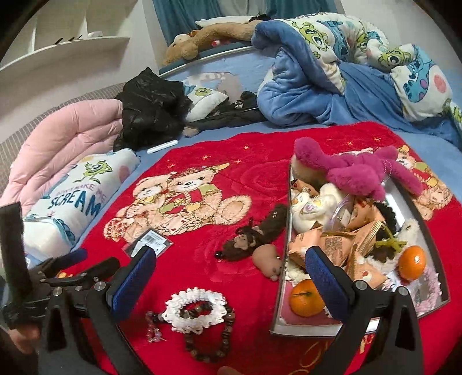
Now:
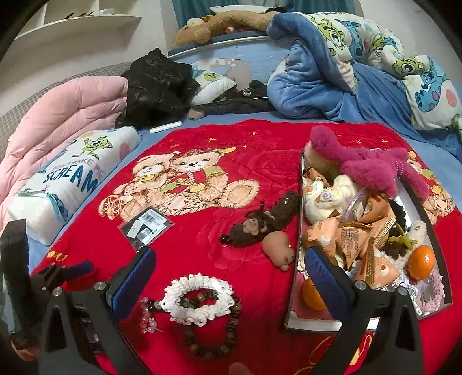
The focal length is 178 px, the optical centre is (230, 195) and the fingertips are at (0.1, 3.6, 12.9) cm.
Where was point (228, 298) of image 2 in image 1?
[221, 308]
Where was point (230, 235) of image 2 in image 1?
[223, 251]
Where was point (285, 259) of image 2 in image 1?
[273, 270]
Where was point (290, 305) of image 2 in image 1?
[279, 313]
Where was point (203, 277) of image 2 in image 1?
[199, 290]
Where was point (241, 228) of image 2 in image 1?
[232, 244]
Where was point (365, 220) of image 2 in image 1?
[351, 227]
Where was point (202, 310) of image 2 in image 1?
[199, 320]
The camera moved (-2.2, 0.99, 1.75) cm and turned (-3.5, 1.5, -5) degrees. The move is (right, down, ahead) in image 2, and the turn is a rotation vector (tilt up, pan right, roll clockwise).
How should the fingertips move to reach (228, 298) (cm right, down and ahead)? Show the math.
In image 1: (221, 308)
Lens distortion: too large to triangulate
Estimated depth ≈ 15.2 cm
Right of the camera ≈ -0.2 cm
Down from the camera ≈ 10.0 cm
Offset = (right, down, depth) - fingertips = (-0.2, 10.0, 15.2) - (0.1, 3.6, 12.9) = (-0.3, 6.4, 2.3) cm
If I closed now, would that point be between the fingertips? no
